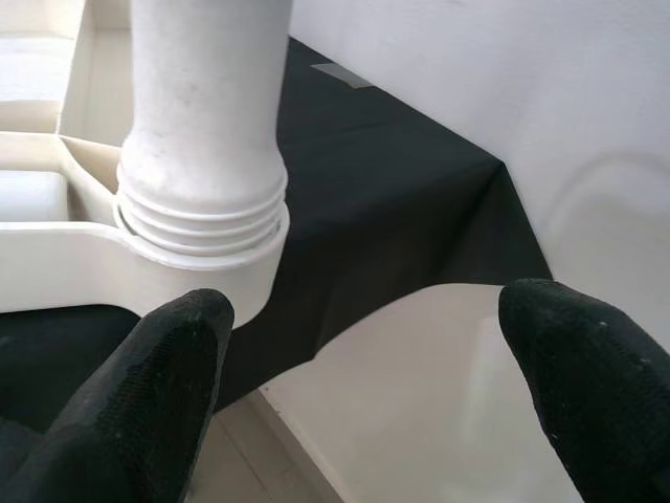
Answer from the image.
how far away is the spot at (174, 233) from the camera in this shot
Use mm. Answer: 160 mm
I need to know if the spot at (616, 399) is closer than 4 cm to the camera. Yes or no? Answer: No
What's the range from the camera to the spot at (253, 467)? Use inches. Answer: 33.1 in
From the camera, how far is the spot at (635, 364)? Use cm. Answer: 6.4 cm
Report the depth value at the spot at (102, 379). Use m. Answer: 0.064 m
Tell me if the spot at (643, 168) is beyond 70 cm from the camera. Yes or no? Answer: No
